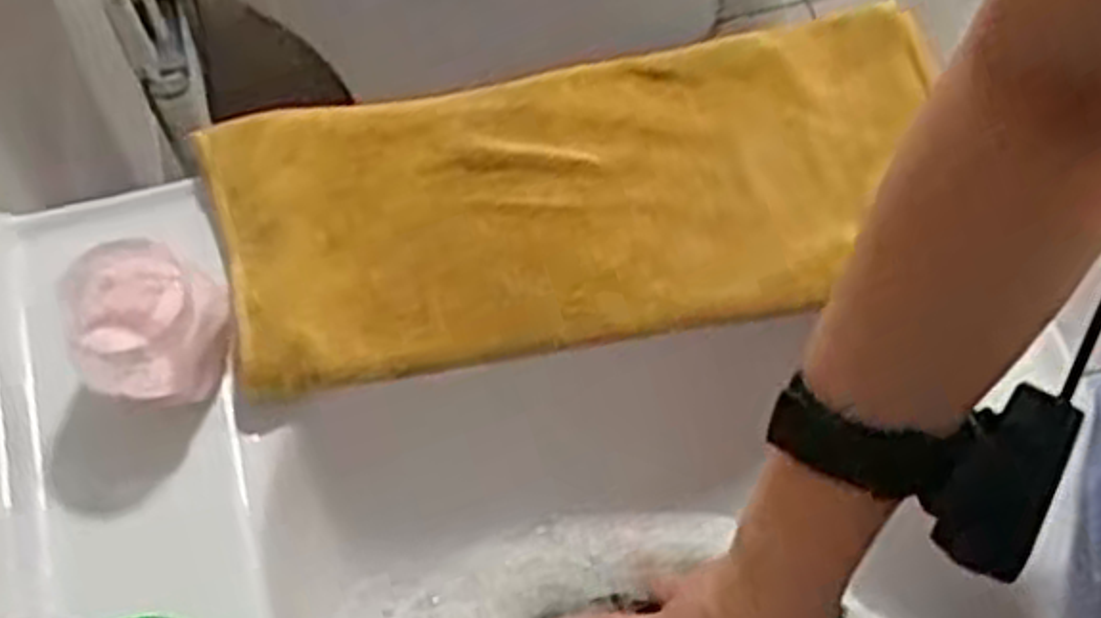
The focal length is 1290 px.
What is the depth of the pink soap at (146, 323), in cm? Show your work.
Edges: (65, 324), (232, 326)
Physical size ≈ 7.2 cm
Size in the image = √((232 − 65)² + (326 − 324)²) = 167 px
Depth = focal length × physical size / size in the image = 1290 × 7.2 / 167 = 55.6 cm
